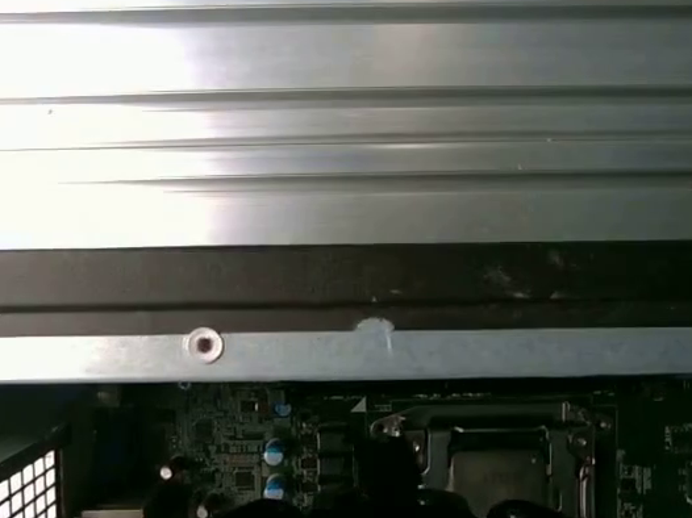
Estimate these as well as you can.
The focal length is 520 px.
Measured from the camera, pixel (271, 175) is 244 millimeters away.
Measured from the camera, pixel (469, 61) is 244 millimeters away.
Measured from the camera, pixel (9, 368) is 71 millimeters away.
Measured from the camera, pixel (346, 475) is 218 millimeters away.
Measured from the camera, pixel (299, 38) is 243 millimeters away.
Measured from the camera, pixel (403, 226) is 244 millimeters away.
